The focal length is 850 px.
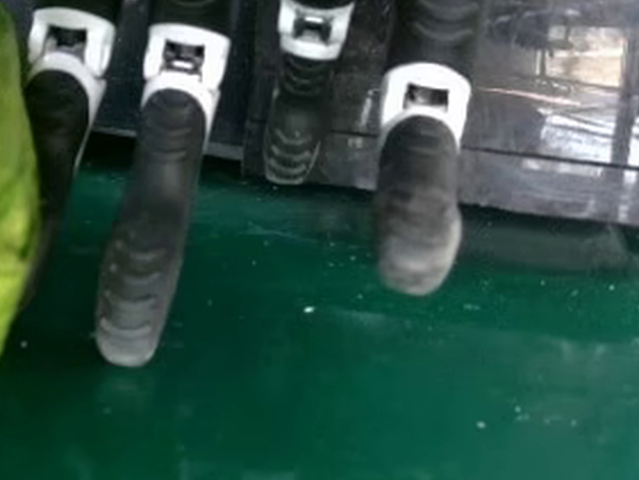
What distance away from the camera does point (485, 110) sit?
155mm

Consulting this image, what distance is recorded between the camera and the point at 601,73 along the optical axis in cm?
15.0

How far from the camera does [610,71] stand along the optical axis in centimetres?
14.9

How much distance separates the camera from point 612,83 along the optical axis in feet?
0.492

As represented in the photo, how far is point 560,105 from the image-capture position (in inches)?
6.01

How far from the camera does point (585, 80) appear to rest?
0.495 feet

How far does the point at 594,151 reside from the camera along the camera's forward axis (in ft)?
0.504
